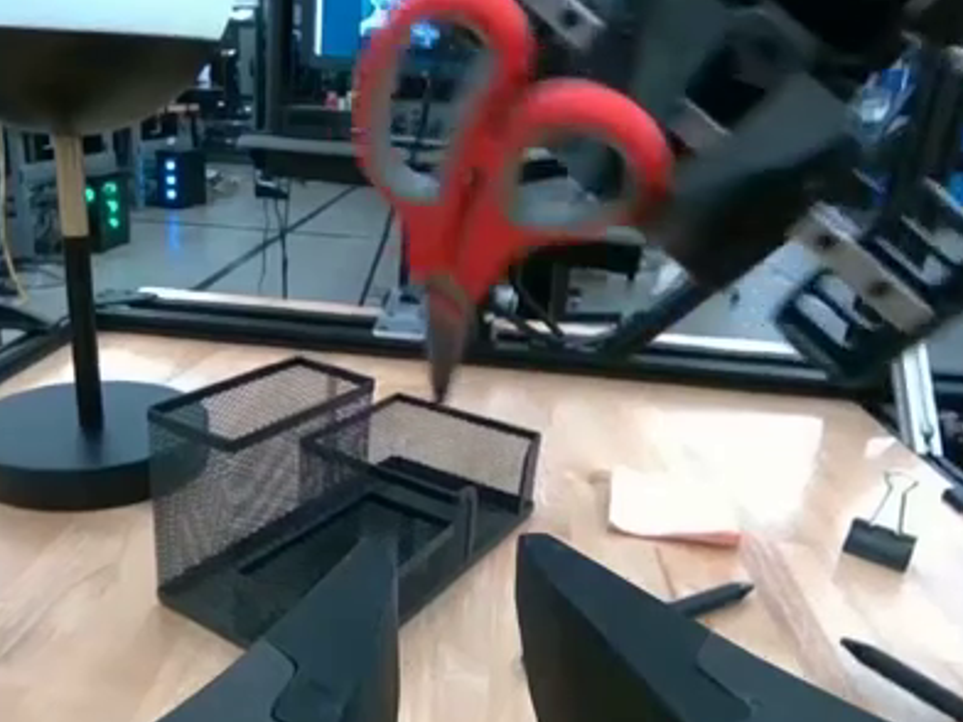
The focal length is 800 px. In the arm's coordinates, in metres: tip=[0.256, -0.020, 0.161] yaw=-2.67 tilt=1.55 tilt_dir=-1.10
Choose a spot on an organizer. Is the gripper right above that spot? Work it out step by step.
Organizer: pixel (320, 472)
Going straight down, the gripper lands: below the picture
Offset right in the picture ~ -0.033 m
Offset up in the picture ~ 0.293 m
Picture right, in the arm's axes = (cos(yaw), sin(yaw)) = (cos(-2.67), sin(-2.67)) = (-0.891, -0.454)
Picture up, in the arm's axes = (-sin(yaw), cos(yaw)) = (0.454, -0.891)
Move = offset right * picture right + offset up * picture up = -0.033 * (-0.891, -0.454) + 0.293 * (0.454, -0.891) = (0.162, -0.246) m
New position = tip + move = (0.256, -0.020) + (0.162, -0.246) = (0.418, -0.266) m
Distance to move = sqrt(0.162**2 + (-0.246)**2) = 0.295 m
Lined up (within 0.02 m)? 0.295 >= 0.02, so no
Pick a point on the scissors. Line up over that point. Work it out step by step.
Scissors: pixel (507, 141)
Going straight down, the gripper lands: below the picture
Offset right in the picture ~ 0.014 m
Offset up in the picture ~ 0.084 m
Picture right, in the arm's axes = (cos(yaw), sin(yaw)) = (cos(-2.67), sin(-2.67)) = (-0.891, -0.454)
Picture up, in the arm's axes = (-sin(yaw), cos(yaw)) = (0.454, -0.891)
Move = offset right * picture right + offset up * picture up = 0.014 * (-0.891, -0.454) + 0.084 * (0.454, -0.891) = (0.026, -0.081) m
New position = tip + move = (0.256, -0.020) + (0.026, -0.081) = (0.282, -0.101) m
Distance to move = sqrt(0.026**2 + (-0.081)**2) = 0.085 m
Lined up before the move (within 0.02 m)? 0.085 >= 0.02, so no
